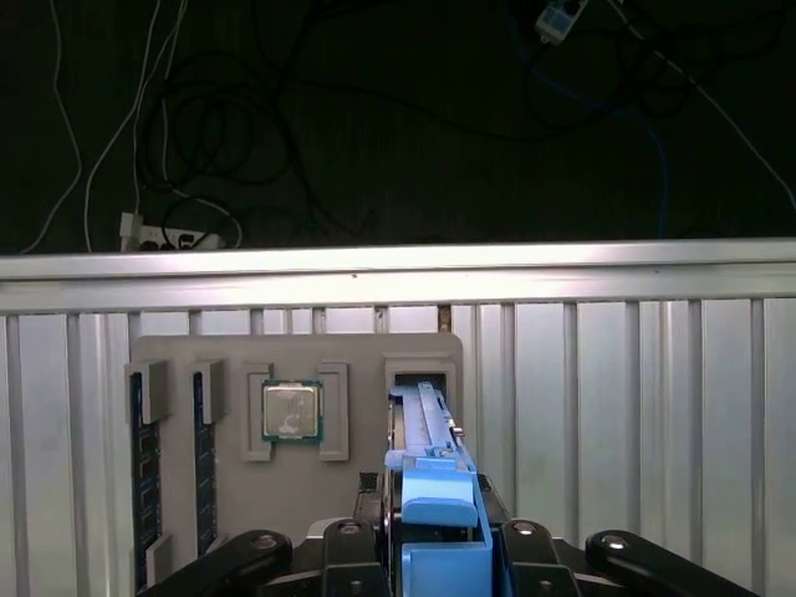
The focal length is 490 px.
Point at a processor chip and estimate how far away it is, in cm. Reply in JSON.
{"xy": [291, 403], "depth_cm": 29.4}
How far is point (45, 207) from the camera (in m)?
1.158
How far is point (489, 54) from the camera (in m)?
1.119
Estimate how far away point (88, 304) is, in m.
0.314
